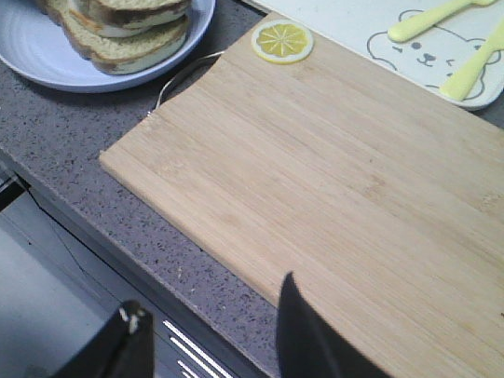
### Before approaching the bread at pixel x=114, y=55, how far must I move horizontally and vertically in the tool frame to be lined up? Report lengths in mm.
89 millimetres to the left; 51 millimetres up.

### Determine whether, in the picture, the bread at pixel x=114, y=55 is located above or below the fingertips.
Above.

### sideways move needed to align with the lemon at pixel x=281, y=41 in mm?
68 millimetres to the right.

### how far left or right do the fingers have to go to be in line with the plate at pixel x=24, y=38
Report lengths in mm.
184 millimetres to the left.

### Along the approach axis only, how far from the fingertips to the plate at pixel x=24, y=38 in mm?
392 millimetres.

